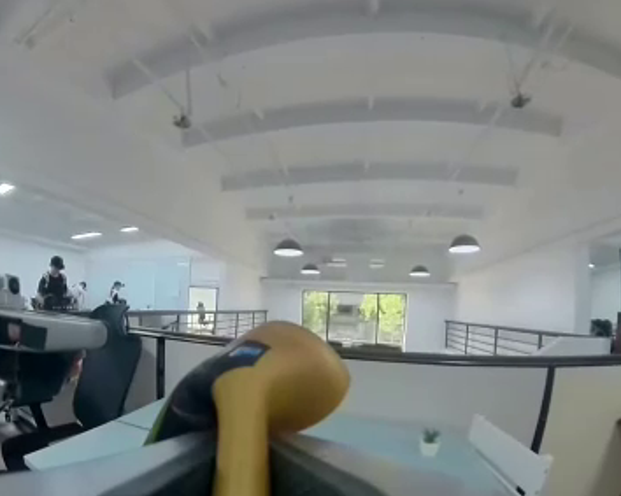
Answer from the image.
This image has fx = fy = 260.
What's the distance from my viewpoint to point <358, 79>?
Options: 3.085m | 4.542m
3.085m
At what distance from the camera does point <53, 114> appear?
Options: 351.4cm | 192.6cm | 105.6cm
192.6cm
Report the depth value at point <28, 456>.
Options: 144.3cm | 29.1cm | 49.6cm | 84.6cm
29.1cm
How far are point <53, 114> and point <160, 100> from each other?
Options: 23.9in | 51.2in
51.2in
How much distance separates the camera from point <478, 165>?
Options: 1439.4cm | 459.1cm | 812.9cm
459.1cm
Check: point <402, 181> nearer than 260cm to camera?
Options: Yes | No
No
